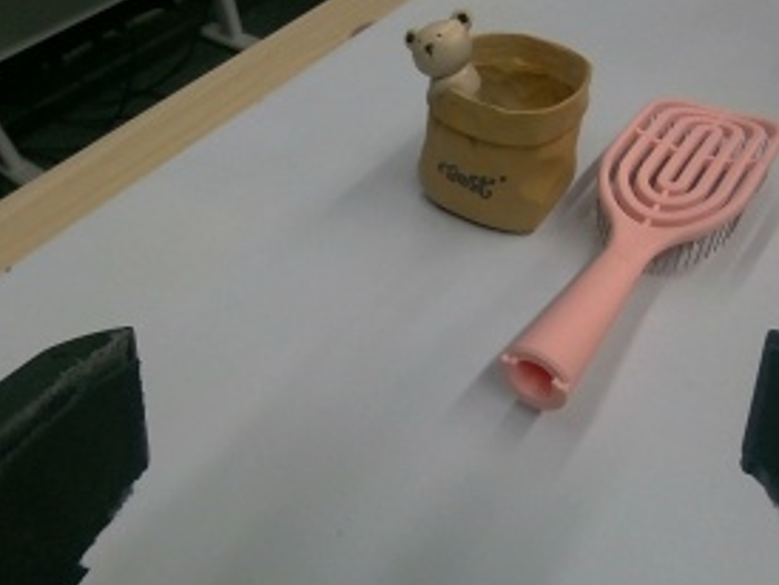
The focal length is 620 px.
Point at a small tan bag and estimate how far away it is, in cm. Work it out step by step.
Pixel: (501, 146)
Edge pixels: (486, 227), (521, 34)
Apparent span = sqrt((521 - 486)^2 + (227 - 34)^2) = 196 px
True span ≈ 10.1 cm
Distance from the camera = focal length * true span / apparent span = 620 * 10.1 / 196 = 31.9 cm
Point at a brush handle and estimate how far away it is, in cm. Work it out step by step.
Pixel: (550, 353)
Edge pixels: (554, 299), (598, 339)
Apparent span = sqrt((598 - 554)^2 + (339 - 299)^2) = 59 px
True span ≈ 2.5 cm
Distance from the camera = focal length * true span / apparent span = 620 * 2.5 / 59 = 26.3 cm
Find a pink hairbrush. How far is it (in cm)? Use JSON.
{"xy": [692, 151], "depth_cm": 32.1}
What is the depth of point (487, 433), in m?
0.261
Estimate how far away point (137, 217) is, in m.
0.367
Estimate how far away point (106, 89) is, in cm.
180.1
